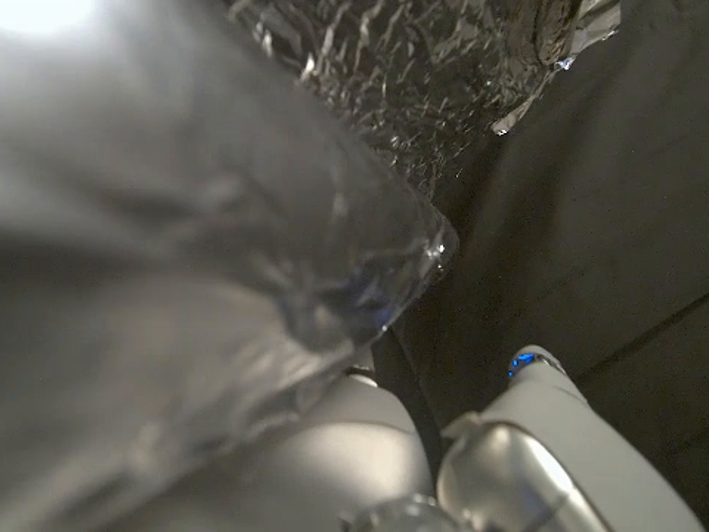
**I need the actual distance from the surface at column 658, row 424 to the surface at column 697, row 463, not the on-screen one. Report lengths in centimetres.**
4 centimetres

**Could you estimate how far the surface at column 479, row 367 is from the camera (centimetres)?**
45 centimetres

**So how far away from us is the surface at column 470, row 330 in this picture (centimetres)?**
49 centimetres

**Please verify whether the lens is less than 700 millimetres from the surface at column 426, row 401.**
yep

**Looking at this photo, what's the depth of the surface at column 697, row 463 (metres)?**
0.30 metres

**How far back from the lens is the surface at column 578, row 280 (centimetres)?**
45 centimetres

